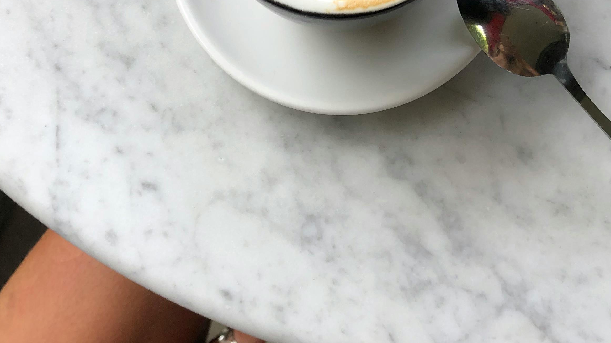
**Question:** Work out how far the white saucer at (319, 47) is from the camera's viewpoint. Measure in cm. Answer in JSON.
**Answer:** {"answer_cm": 38.9}

